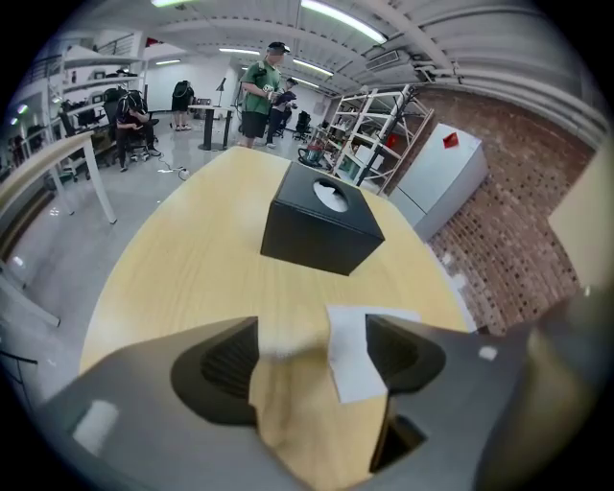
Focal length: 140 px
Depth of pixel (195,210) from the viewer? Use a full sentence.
From the lens, pixel (195,210) is about 0.164 m away.
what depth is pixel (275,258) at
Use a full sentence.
Measured from the camera, pixel (275,258) is 0.167 m away.
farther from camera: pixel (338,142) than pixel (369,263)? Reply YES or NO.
YES
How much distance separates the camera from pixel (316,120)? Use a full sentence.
From the viewpoint of this photo, pixel (316,120) is 5.256 m away.
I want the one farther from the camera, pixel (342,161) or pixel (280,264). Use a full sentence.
Of pixel (342,161) and pixel (280,264), the one sitting further away is pixel (342,161).
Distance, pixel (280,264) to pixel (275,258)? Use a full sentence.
In the real scene, pixel (280,264) and pixel (275,258) are separated by 0.009 m, point to point.
